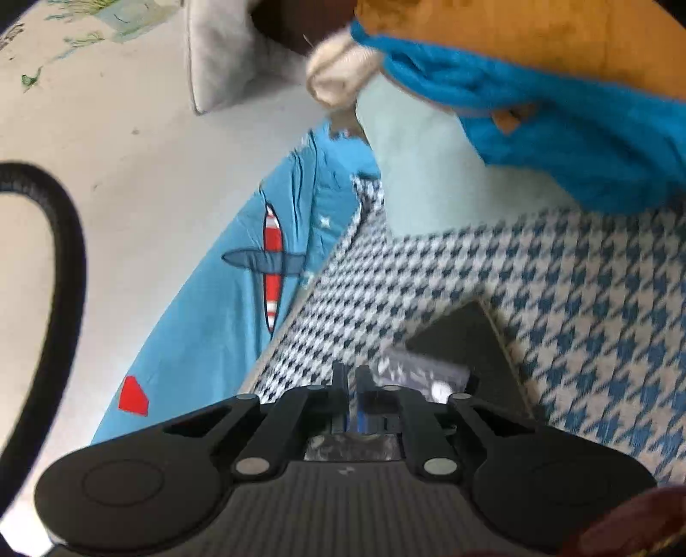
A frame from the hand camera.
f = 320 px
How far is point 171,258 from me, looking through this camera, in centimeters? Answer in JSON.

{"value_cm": 49.5}

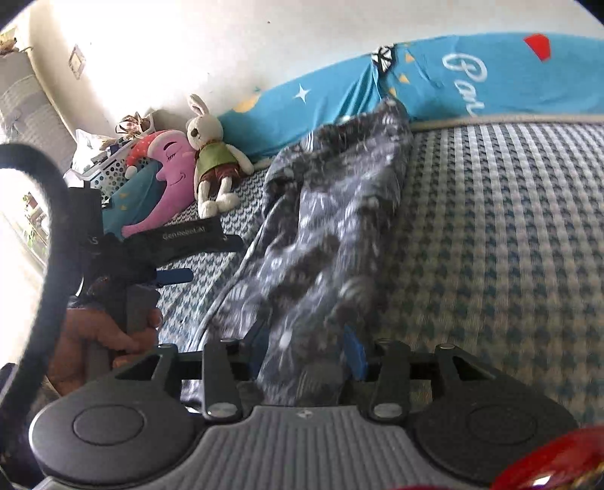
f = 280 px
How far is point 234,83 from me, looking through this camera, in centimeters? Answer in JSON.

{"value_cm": 66.9}

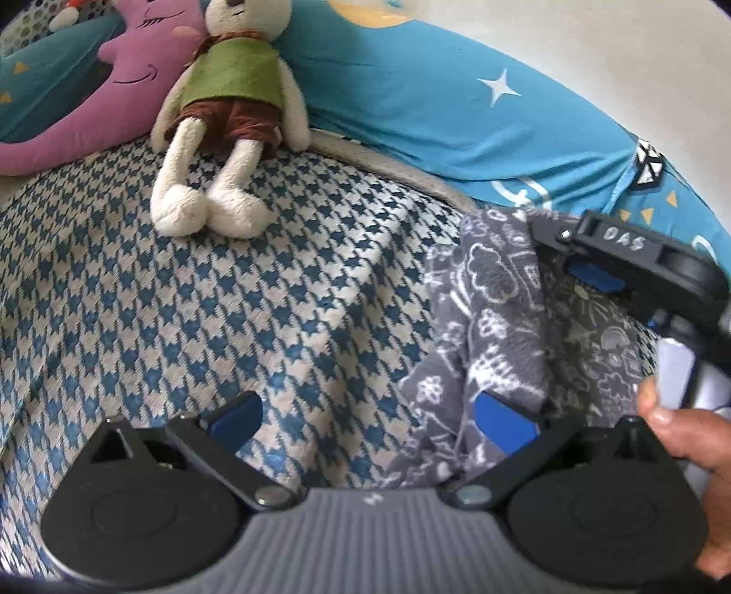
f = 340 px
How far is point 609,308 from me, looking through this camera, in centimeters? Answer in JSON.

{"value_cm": 25.6}

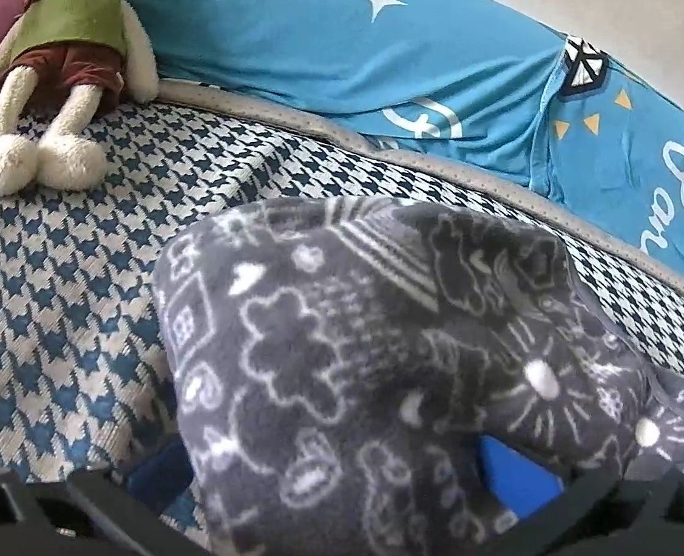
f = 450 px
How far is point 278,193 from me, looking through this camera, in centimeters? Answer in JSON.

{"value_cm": 30.6}

